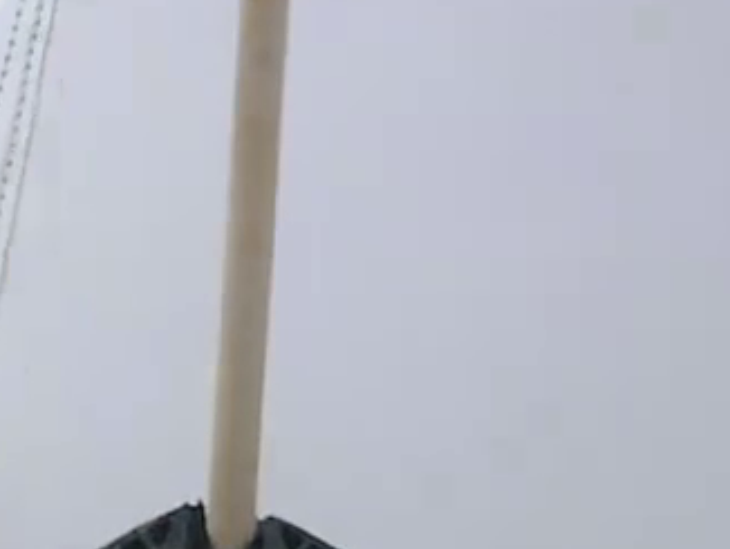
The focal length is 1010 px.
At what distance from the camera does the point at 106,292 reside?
57.7 cm

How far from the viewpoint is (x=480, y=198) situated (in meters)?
0.49

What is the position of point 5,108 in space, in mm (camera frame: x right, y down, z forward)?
(-241, -111, 671)

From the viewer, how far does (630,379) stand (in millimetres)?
434

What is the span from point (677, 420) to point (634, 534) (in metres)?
0.05

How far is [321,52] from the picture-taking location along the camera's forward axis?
0.57m

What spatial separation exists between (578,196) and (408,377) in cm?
11.4

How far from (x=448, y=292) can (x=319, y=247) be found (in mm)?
79

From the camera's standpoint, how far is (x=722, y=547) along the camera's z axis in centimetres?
39.7

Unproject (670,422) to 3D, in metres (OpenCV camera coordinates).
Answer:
(0.125, 0.061, 0.421)

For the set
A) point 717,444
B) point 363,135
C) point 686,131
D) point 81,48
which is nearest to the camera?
point 717,444

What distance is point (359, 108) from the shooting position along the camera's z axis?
54.4 cm

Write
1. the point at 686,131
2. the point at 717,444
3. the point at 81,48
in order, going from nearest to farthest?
1. the point at 717,444
2. the point at 686,131
3. the point at 81,48

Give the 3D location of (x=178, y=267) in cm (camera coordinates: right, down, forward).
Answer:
(-10.5, -0.4, 56.1)

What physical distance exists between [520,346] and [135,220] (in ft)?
0.82

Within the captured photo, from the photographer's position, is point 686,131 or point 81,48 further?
point 81,48

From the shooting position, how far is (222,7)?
614 millimetres

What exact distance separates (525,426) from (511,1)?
22.0 centimetres

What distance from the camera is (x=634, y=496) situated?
41.6 centimetres

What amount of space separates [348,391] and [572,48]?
0.20 m

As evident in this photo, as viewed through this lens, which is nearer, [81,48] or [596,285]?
[596,285]

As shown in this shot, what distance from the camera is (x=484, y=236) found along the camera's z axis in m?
0.49

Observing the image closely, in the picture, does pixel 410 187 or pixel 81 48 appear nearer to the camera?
pixel 410 187
